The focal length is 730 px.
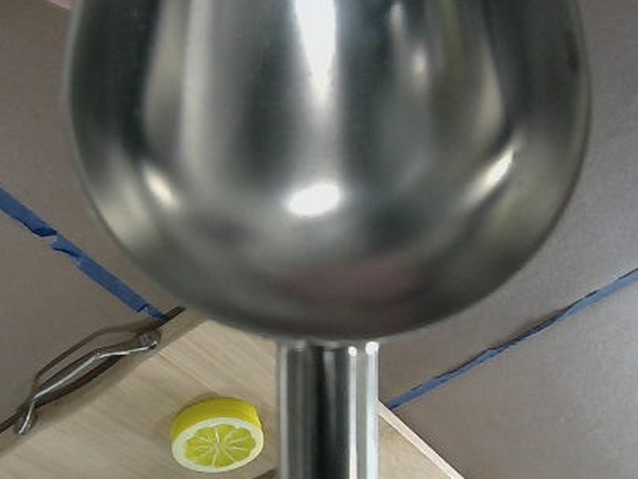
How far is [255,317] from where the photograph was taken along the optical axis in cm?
9.0

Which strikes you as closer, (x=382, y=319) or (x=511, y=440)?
(x=382, y=319)

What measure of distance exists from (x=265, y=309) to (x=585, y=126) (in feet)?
0.153

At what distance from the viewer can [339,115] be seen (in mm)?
78

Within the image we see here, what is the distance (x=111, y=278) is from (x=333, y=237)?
0.337 meters

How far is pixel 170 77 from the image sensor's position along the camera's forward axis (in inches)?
3.22

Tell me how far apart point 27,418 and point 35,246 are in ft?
0.419

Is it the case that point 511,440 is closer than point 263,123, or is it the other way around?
point 263,123

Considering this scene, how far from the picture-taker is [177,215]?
0.085m

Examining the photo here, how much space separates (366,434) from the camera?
99 millimetres

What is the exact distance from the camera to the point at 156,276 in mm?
95

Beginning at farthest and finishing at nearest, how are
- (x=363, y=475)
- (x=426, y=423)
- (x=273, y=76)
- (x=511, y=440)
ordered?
(x=511, y=440), (x=426, y=423), (x=363, y=475), (x=273, y=76)

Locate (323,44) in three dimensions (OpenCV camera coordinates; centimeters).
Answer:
(0.0, -2.0, 7.7)

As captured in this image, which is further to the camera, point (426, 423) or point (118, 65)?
point (426, 423)

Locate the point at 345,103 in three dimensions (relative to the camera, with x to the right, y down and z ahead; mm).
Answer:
(3, -14, 78)

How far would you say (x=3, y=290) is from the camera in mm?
385

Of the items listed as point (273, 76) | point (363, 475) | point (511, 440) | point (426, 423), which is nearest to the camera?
point (273, 76)

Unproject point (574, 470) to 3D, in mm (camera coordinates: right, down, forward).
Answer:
(220, 200, 641)

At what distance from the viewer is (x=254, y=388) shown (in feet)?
1.491

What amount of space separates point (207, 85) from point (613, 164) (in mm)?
388

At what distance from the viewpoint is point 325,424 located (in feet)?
0.317

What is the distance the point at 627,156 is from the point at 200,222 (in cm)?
38.8

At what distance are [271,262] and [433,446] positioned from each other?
1.716 feet
